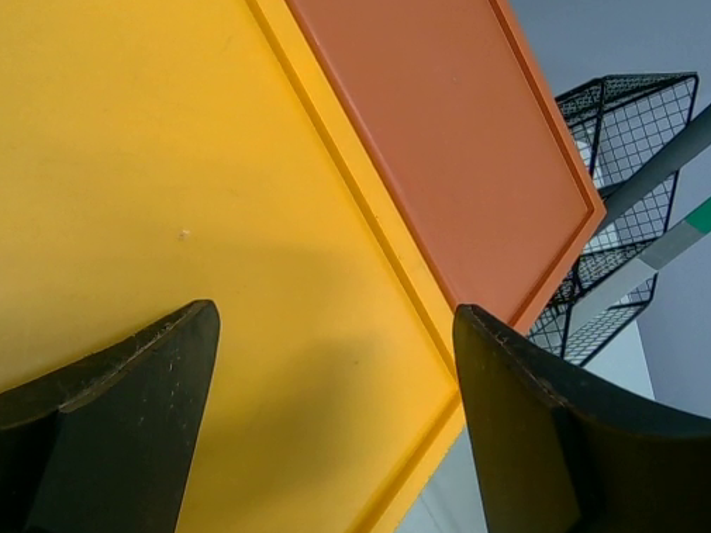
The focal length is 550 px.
Quick one: depth of the surface at column 682, row 321, in cm? Format: JSON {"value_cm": 87.0}
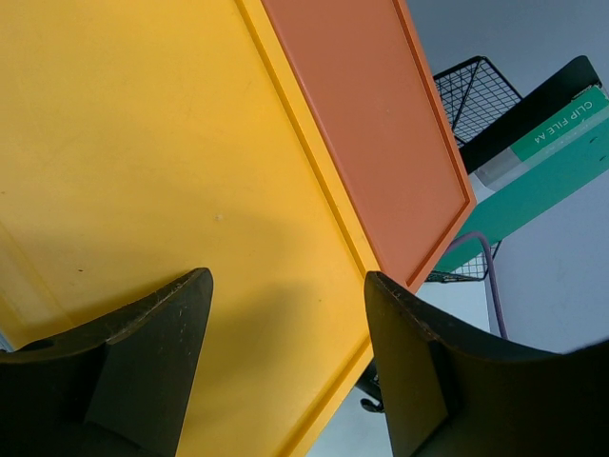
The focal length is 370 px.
Quick one: depth of the surface at column 508, row 410, in cm? Format: JSON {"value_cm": 5.2}
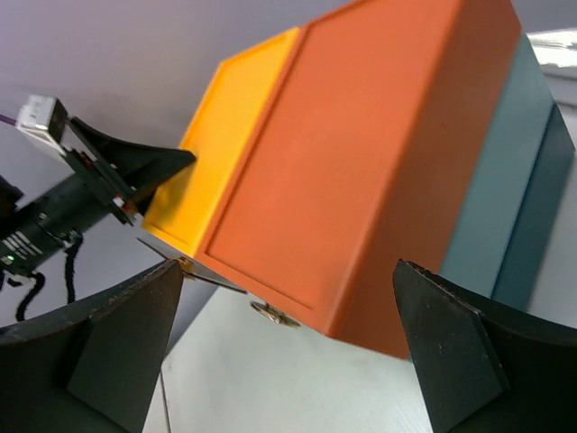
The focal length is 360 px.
Quick one: depth of the surface at column 565, row 334, in cm? Format: JSON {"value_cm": 6.9}
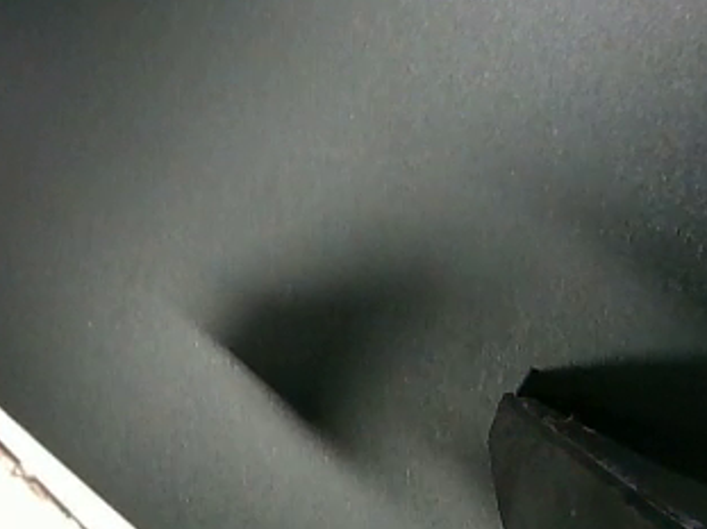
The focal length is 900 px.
Quick one: depth of the surface at column 112, row 330, in cm? Format: JSON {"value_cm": 18.7}
